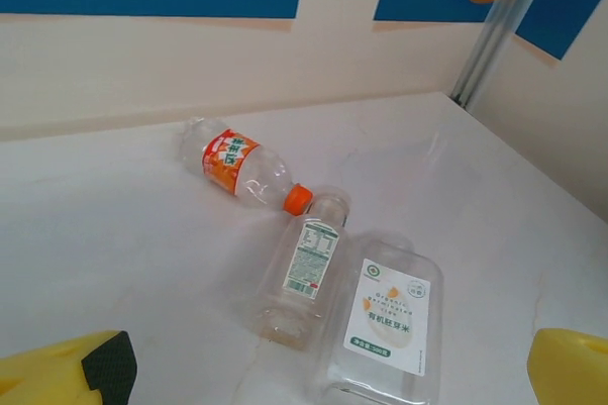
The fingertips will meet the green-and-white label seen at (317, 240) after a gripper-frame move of 0.3 inches to the left, 4.0 inches down and 8.5 inches forward.
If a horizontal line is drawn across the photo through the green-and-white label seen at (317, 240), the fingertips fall below it.
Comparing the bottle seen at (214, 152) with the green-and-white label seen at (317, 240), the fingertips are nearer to the green-and-white label.
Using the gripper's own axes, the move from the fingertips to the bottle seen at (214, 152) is 4.4 inches to the left, 2.1 inches down and 12.1 inches forward.
